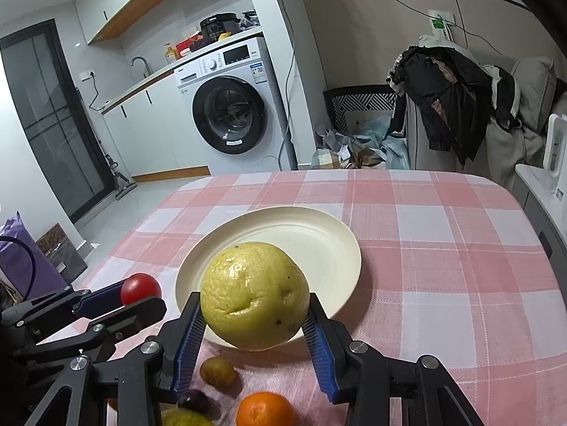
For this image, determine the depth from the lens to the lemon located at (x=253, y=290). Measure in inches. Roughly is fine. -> 4 in
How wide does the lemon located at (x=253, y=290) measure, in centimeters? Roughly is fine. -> 4 cm
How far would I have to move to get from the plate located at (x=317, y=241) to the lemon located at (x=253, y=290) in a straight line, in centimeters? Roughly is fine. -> 21 cm
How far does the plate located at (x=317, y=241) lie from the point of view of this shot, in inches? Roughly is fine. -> 11 in
